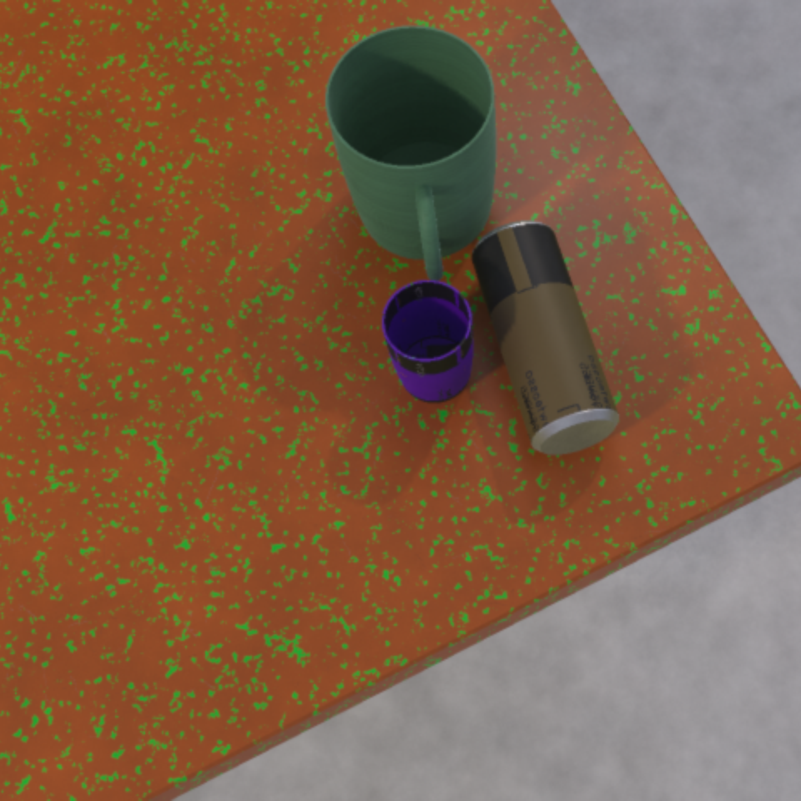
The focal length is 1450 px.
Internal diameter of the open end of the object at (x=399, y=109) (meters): 0.092 m
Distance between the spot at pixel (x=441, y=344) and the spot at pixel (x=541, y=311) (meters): 0.079 m
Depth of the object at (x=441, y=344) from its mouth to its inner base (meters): 0.068 m
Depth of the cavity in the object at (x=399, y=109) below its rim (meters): 0.113 m
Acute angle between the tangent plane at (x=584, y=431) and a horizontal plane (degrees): 90°
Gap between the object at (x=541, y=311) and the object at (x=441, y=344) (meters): 0.015 m
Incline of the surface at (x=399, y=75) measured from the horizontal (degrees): 89°
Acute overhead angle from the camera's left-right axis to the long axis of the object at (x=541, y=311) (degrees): 75°
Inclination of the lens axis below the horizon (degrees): 67°
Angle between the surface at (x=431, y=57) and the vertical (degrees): 1°
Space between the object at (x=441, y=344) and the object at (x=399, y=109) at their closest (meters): 0.011 m
